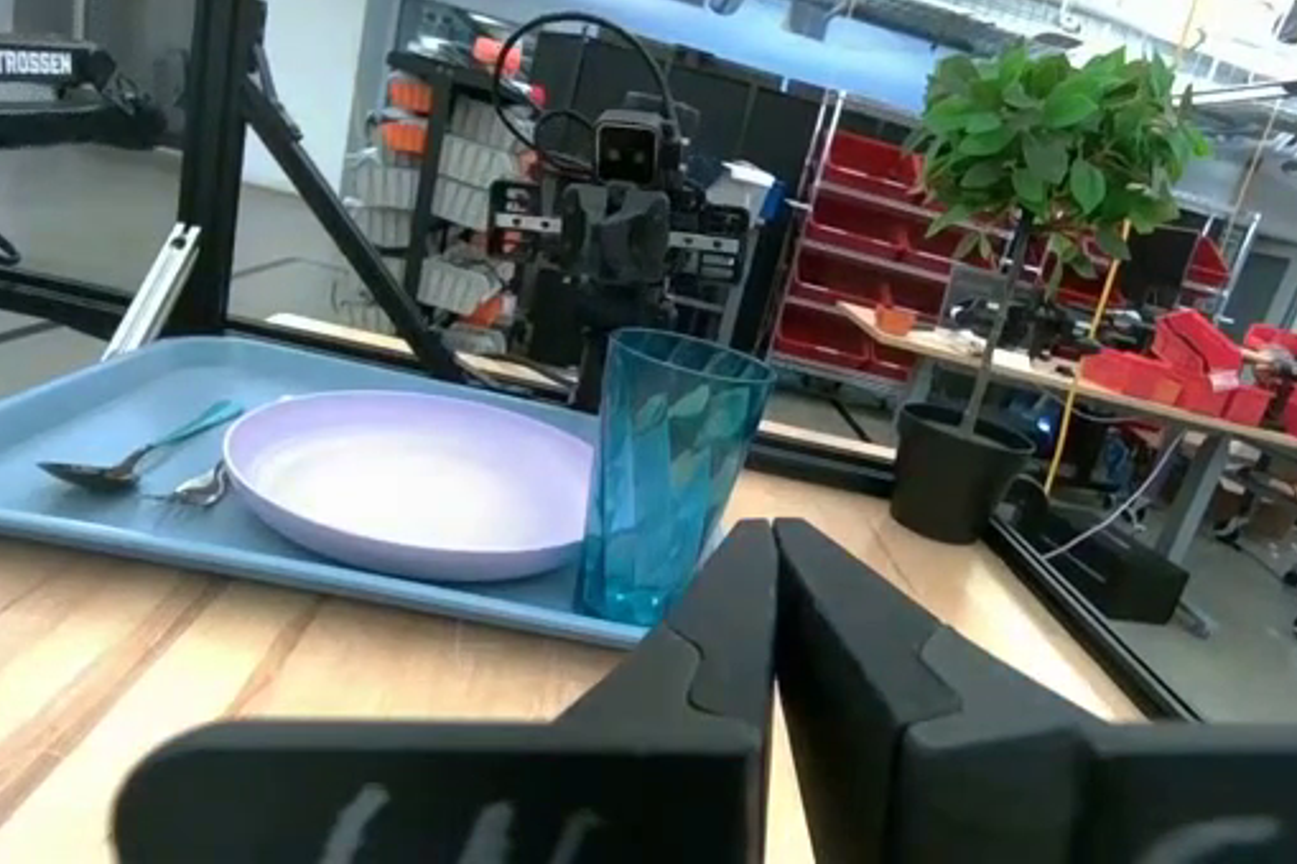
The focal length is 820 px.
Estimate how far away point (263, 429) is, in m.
0.51
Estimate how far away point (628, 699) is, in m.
0.06
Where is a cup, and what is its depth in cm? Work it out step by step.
Location: (686, 388)
Edges: (595, 467), (730, 494)
Span in the image = sqrt((730 - 595)^2 + (494 - 467)^2) = 138 px
Actual span: about 7.1 cm
Distance = focal length * actual span / span in the image = 820 * 7.1 / 138 = 42.2 cm
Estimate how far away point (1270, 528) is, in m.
3.56
